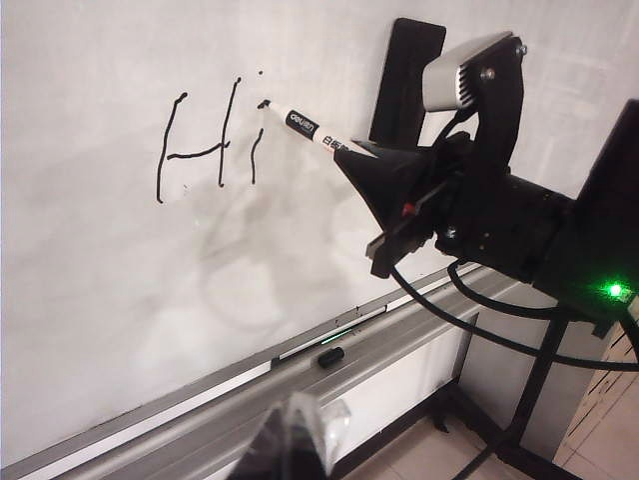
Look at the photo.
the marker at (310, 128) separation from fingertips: 27 cm
